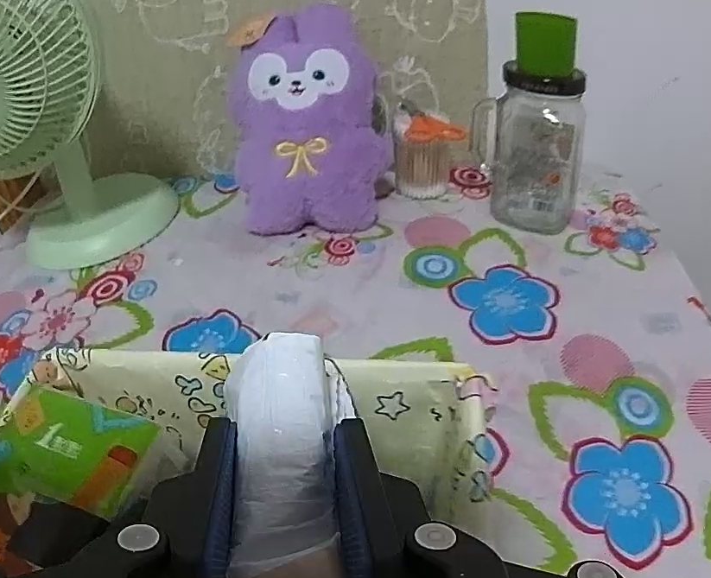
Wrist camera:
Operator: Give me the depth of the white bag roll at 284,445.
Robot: 11.0 centimetres
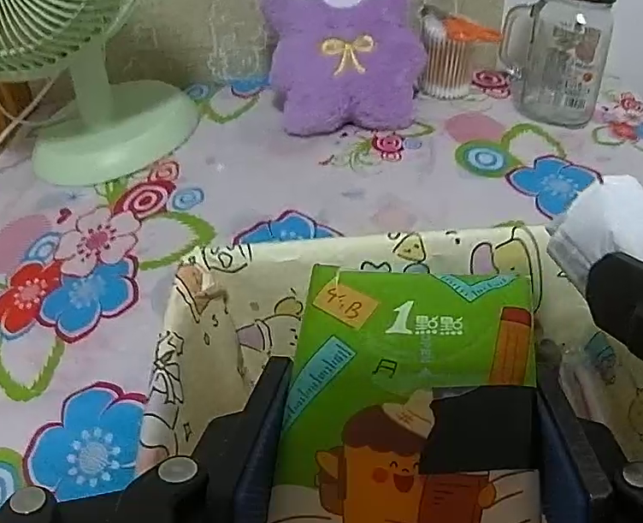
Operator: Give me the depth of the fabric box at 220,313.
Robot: 21.0 centimetres
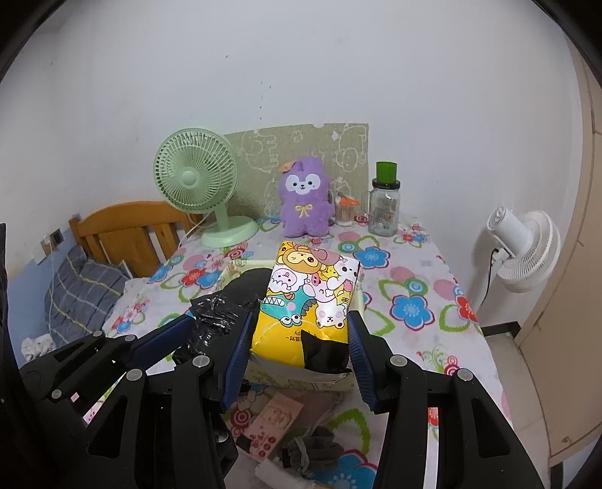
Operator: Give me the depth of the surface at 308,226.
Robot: 58.9 centimetres
